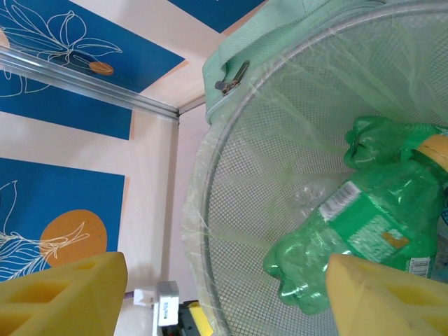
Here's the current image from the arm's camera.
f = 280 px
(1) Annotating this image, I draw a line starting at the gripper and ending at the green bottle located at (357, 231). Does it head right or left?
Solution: right
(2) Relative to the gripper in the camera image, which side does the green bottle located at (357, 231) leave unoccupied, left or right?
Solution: left
